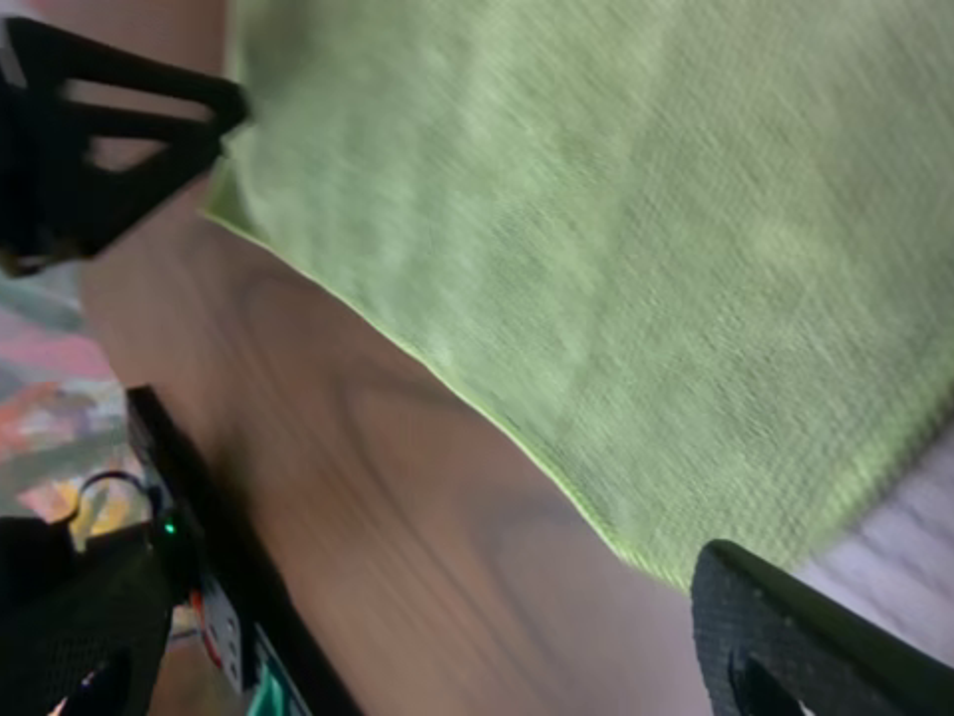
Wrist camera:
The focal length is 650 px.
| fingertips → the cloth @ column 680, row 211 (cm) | 9 |
